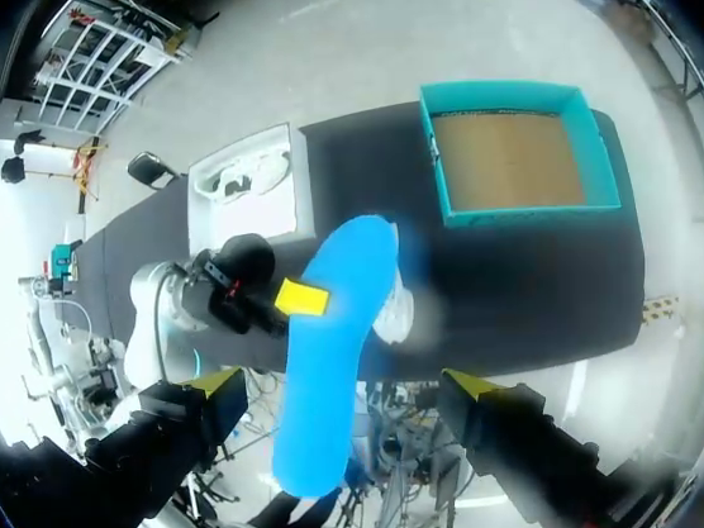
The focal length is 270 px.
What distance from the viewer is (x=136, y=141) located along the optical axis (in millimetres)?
2256

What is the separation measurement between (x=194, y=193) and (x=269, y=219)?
0.268m

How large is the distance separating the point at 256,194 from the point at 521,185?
2.314ft

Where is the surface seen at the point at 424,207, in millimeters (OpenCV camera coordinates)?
(170, -134, 600)

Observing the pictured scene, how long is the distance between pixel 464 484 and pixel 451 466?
15.7 centimetres

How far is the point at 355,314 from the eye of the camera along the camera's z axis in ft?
0.678

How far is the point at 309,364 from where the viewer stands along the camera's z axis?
0.629ft

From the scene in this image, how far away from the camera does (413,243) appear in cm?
61.0

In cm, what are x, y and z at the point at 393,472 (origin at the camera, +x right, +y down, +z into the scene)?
(21.0, 101.7, 100.4)

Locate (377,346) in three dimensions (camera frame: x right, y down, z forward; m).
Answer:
(0.065, 0.203, 0.640)

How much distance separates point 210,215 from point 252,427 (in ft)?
5.850

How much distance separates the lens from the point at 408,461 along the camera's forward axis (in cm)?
103.3

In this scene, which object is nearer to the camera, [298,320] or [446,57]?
[298,320]

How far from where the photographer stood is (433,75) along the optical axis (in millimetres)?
1315

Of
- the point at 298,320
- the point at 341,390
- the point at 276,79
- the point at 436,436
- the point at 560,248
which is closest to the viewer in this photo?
the point at 341,390

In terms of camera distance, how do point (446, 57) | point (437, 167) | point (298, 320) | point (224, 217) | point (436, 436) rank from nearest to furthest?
point (298, 320), point (437, 167), point (224, 217), point (436, 436), point (446, 57)

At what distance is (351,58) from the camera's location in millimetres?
1474

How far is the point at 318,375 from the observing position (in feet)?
0.604

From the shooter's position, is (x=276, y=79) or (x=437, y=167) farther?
(x=276, y=79)

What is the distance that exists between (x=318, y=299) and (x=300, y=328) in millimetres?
28

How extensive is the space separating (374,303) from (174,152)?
2695 millimetres

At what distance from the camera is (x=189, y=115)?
1.929 meters

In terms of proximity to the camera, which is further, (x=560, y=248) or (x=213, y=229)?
(x=213, y=229)
